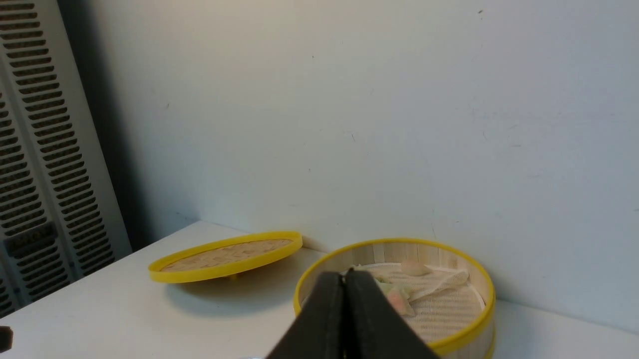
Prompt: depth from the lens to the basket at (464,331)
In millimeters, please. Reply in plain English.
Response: The distance between the camera and the basket at (464,331) comes out to 507 mm.

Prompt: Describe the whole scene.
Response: Two round, tan items with yellow rims sit on a white surface in front of a plain pale wall. The one on the right holds a few small pale objects, and a grey slatted panel stands at the left. Dark gripper fingers reach in from the bottom of the view.

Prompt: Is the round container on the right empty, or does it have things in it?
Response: It has a few things in it.

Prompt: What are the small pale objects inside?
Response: The yellow-rimmed container on the right

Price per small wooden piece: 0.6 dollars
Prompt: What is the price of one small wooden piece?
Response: 0.6 dollars

